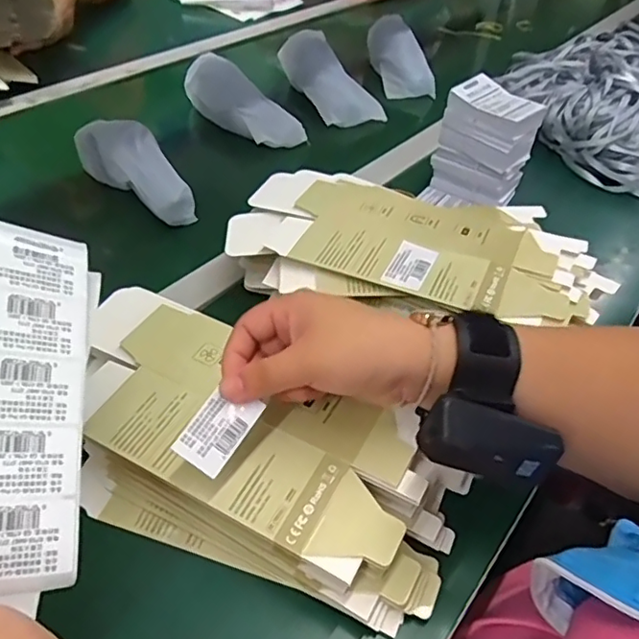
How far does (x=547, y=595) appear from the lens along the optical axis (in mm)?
324

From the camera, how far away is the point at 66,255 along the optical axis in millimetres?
292

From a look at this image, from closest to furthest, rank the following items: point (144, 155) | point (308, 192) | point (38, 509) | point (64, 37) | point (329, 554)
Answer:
1. point (38, 509)
2. point (329, 554)
3. point (308, 192)
4. point (144, 155)
5. point (64, 37)

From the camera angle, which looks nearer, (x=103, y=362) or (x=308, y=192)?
(x=103, y=362)

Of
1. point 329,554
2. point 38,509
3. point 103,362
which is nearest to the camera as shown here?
point 38,509

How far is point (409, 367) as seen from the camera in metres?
0.303

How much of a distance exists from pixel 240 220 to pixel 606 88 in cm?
53.8

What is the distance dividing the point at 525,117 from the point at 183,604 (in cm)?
52.0

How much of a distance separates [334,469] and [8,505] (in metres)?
0.170

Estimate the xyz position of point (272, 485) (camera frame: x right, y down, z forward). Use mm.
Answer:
(-28, 97, 328)

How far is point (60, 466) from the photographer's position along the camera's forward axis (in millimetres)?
253

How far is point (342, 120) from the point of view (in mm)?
771

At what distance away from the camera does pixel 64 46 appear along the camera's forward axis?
0.939 metres

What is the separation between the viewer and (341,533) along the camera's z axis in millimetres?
310

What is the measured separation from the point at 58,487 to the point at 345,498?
153 mm

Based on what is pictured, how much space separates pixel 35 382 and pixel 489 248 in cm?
33.8

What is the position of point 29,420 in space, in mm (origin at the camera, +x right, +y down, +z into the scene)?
(-130, 45, 253)

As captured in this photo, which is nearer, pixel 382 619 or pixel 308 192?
pixel 382 619

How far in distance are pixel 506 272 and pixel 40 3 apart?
2.528 ft

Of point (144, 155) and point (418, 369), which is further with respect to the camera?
point (144, 155)

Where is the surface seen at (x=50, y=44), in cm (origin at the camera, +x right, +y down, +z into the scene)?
(-42.2, -43.1, 88.7)

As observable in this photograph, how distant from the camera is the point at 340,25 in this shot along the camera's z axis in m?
1.278

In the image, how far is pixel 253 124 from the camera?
69.6 cm
